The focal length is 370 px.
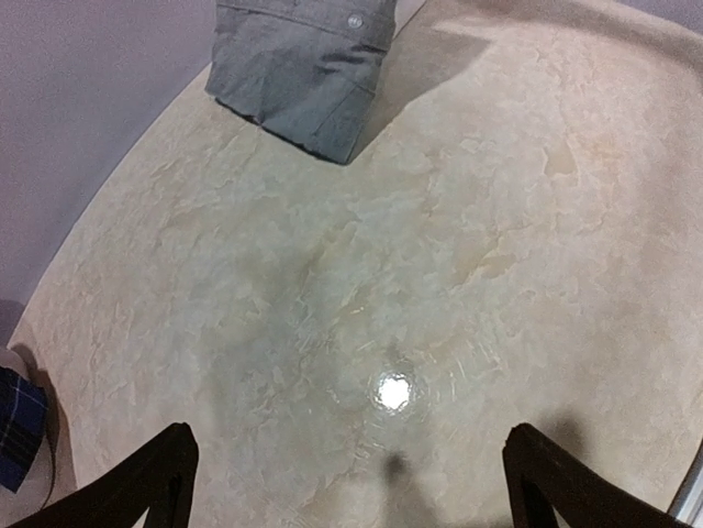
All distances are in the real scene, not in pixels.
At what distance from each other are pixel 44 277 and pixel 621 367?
668 mm

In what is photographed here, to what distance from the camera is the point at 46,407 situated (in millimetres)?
299

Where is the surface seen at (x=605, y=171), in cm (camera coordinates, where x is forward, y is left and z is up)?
(25.3, -21.2, 7.2)

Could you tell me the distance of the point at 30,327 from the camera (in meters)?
0.394

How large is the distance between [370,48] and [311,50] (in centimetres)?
5.6

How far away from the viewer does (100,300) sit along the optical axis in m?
0.360

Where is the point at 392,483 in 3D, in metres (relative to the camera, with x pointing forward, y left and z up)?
(0.211, -0.028, -0.145)

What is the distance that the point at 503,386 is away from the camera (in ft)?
0.713

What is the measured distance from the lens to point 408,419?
8.94 inches

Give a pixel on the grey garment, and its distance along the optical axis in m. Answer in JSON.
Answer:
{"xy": [302, 67], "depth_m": 0.319}

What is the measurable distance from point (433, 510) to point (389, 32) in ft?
1.220

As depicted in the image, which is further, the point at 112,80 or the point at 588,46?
the point at 112,80

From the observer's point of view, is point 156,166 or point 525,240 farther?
point 156,166

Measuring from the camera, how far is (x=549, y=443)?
77mm

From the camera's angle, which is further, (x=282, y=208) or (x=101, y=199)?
(x=101, y=199)

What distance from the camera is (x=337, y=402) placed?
24.5 cm

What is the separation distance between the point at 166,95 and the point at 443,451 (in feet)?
1.923

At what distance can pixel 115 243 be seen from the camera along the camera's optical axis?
0.390 metres
